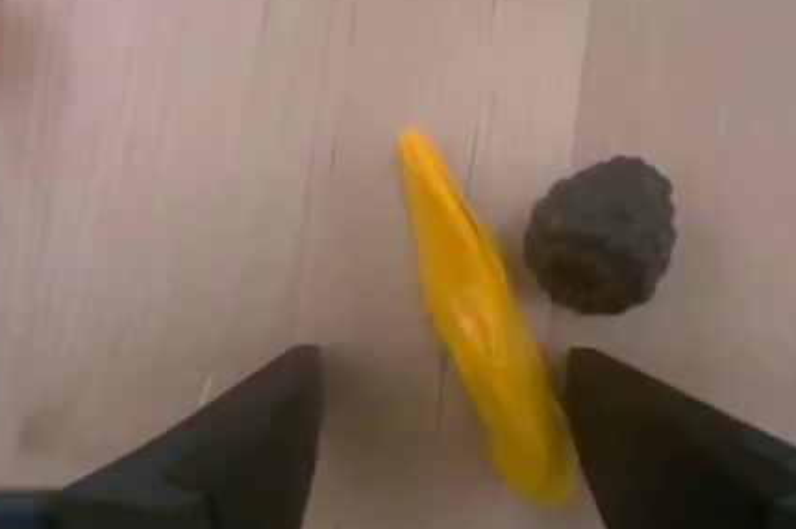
gripper aperture needed for the dark ball? Maybe 2.3 cm.
